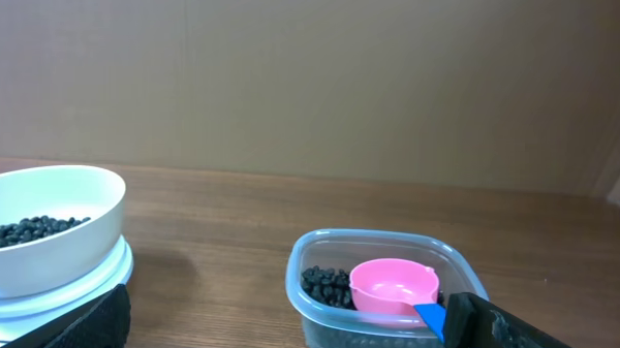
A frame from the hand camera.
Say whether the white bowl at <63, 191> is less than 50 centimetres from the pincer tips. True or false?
True
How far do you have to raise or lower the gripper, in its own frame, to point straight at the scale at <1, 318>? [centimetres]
Down by 14.4 centimetres
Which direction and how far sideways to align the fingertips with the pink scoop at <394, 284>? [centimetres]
Right by 9.3 centimetres
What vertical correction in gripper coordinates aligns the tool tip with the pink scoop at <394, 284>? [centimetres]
Down by 14.3 centimetres
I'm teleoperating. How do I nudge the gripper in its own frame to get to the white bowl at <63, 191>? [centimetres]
Left by 26.5 centimetres, down by 9.4 centimetres, forward by 27.0 centimetres
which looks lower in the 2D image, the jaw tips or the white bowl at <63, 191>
The jaw tips
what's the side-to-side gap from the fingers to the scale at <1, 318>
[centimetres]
Left by 24.2 centimetres
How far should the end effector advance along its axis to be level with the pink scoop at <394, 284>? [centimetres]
Roughly 17.5 centimetres
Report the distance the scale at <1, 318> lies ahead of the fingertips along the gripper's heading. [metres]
Roughly 0.131 metres
